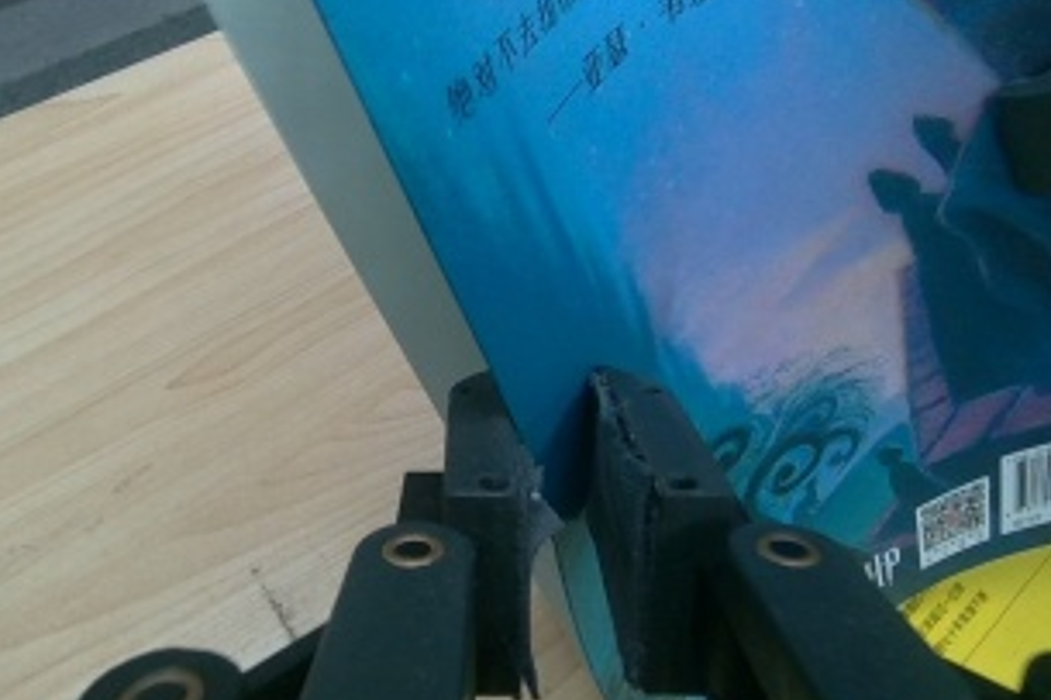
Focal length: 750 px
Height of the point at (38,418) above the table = 0.0 cm.
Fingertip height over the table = 14.4 cm.
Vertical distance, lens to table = 24.4 cm.
